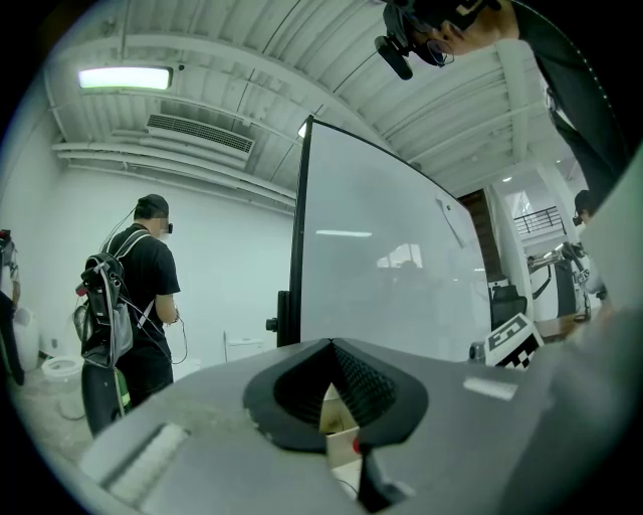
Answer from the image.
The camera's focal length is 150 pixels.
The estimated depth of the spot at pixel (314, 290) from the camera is 26.9 cm.
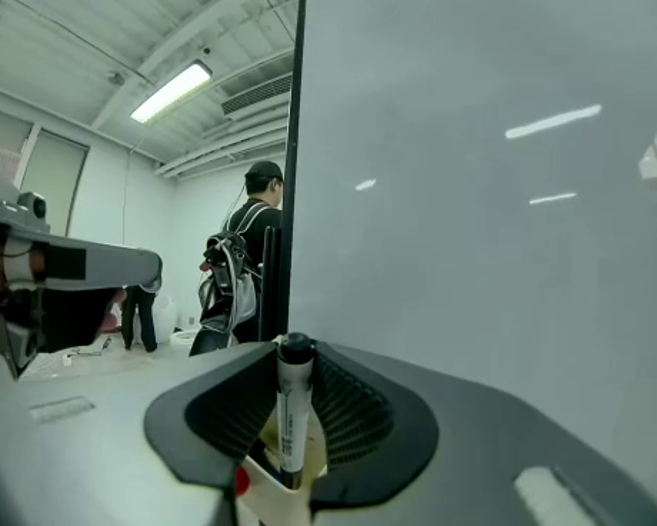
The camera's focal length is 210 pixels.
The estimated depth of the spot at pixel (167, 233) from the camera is 311.8 cm.
